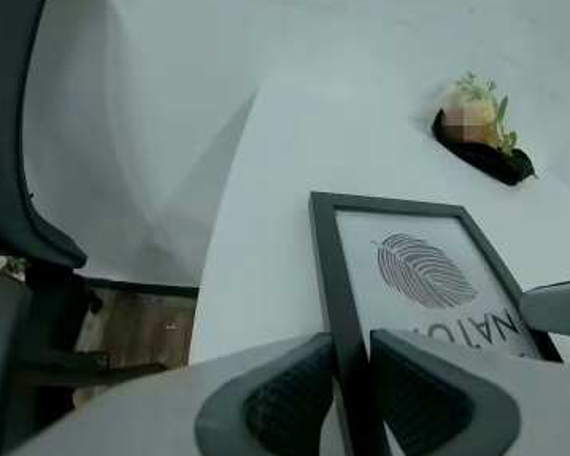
point (x=245, y=309) range from camera	13 cm.
deeper of point (x=316, y=363) and point (x=396, y=318)	Point (x=396, y=318).
range delta point (x=150, y=261) minus point (x=302, y=13)	43 cm.
point (x=150, y=328) observed depth	86 cm.
point (x=311, y=21) distance from lens	32 cm.
